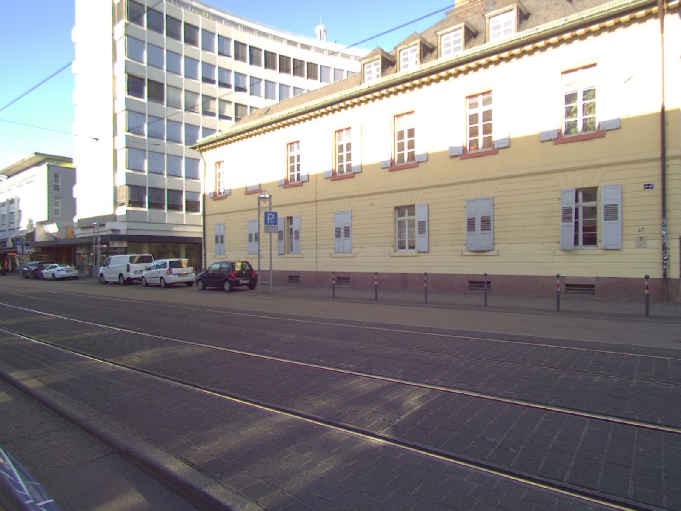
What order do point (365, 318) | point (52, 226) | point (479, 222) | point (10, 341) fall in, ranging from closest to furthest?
point (10, 341), point (365, 318), point (479, 222), point (52, 226)

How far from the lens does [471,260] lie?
16.7 m

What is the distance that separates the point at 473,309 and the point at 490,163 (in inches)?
255

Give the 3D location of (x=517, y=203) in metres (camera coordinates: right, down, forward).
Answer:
(6.52, -1.86, 15.54)

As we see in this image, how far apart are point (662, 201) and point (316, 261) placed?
14548 mm

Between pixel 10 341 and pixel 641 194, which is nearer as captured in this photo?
pixel 10 341

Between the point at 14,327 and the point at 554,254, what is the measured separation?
51.6 feet

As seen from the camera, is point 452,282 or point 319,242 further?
point 319,242

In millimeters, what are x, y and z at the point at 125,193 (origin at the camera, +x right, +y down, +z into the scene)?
(-18906, -5312, 37721)

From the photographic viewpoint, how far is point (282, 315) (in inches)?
436

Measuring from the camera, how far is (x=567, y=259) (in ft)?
47.5

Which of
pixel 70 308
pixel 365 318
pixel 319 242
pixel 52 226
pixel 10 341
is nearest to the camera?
pixel 10 341

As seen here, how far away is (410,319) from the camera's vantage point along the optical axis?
34.0 ft

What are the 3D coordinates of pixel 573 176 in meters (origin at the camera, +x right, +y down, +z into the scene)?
(7.95, -2.62, 14.33)

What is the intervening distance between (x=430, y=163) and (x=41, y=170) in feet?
173

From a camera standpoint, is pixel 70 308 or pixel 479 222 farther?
pixel 479 222

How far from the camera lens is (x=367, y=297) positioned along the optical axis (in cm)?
1664

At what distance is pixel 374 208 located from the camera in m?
19.7

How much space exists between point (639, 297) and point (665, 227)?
2184mm

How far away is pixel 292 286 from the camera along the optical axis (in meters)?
23.1

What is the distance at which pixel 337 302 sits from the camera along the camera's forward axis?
15.3 meters

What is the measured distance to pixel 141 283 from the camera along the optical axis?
26333mm

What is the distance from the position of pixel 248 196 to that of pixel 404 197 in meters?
11.2
